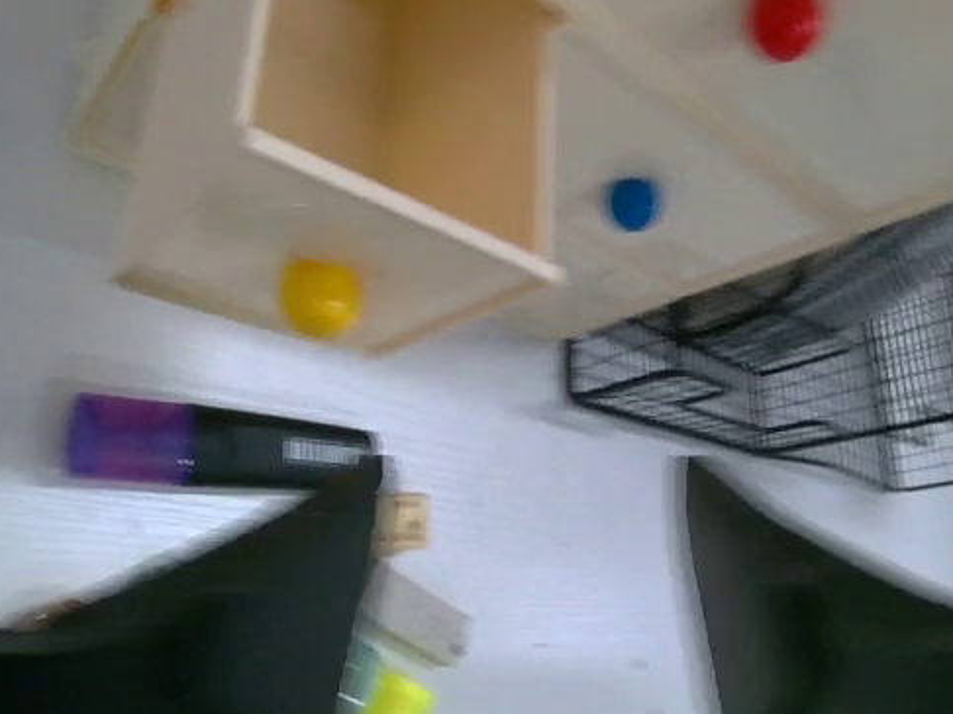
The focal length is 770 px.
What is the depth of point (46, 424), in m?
0.23
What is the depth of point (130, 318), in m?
0.26
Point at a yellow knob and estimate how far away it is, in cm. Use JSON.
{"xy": [322, 293], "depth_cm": 16.7}
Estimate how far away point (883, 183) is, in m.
0.26
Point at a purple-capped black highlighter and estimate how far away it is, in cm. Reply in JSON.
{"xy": [122, 440], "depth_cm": 23.1}
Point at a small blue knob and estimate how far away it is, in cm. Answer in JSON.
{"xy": [632, 195], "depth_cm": 26.4}
